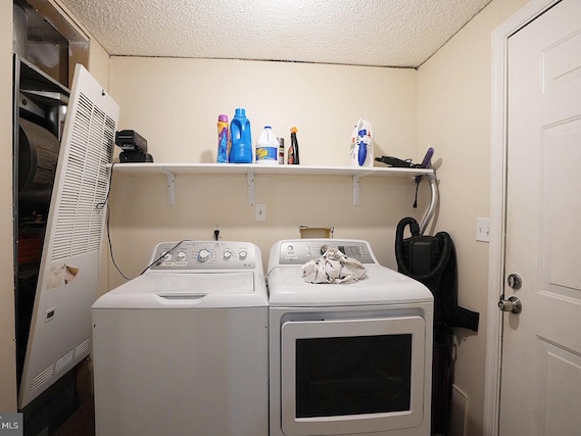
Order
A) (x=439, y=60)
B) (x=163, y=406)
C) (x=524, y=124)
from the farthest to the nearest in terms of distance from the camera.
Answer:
(x=439, y=60)
(x=524, y=124)
(x=163, y=406)

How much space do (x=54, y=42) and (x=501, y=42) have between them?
99.4 inches

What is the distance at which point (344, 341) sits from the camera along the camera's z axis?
1.06m

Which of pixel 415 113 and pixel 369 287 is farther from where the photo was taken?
pixel 415 113

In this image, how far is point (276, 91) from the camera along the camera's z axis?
1762mm

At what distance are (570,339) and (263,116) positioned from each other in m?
1.92

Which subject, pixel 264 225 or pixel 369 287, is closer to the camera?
pixel 369 287

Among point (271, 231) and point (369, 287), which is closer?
point (369, 287)

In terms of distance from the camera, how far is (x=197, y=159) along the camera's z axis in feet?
5.60

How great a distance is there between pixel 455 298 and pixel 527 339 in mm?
377

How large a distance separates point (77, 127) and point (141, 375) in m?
1.20

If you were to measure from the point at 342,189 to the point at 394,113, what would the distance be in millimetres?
707

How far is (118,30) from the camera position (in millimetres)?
1421

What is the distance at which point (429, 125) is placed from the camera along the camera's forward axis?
1760 mm

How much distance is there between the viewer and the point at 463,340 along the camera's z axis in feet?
4.76

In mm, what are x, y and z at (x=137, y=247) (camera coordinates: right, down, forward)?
(-1118, 215, 1675)

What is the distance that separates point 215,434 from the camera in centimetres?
98

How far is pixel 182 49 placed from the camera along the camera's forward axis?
1.61 metres

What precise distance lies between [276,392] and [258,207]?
3.70ft

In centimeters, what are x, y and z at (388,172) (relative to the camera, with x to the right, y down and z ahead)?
(65, -31, 166)

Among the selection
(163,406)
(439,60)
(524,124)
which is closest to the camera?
(163,406)

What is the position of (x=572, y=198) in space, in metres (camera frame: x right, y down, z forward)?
(1.08, -0.07, 0.98)

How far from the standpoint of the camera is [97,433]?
3.08 ft
